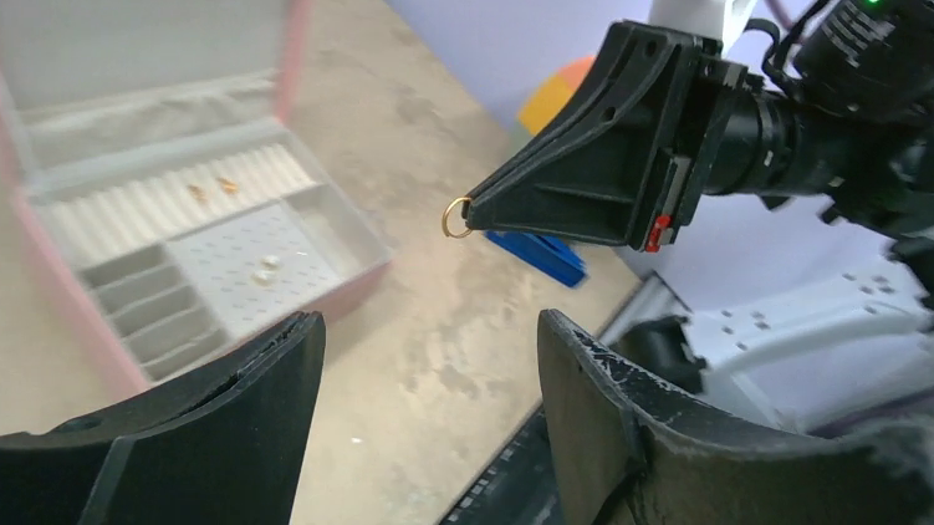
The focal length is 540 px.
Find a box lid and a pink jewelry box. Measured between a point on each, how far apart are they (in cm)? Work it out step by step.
Box lid: at (117, 14), depth ≈ 34.8 cm
Pink jewelry box: at (198, 235), depth ≈ 41.6 cm
Gap in the image plane ≈ 14.8 cm
Depth gap = 41.6 − 34.8 = 6.8 cm
Total distance = √(gap in the image plane² + depth gap²) = √(14.8² + 6.8²) = 16.3 cm
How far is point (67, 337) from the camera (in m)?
0.39
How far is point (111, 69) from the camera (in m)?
0.37
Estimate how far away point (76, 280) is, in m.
0.34
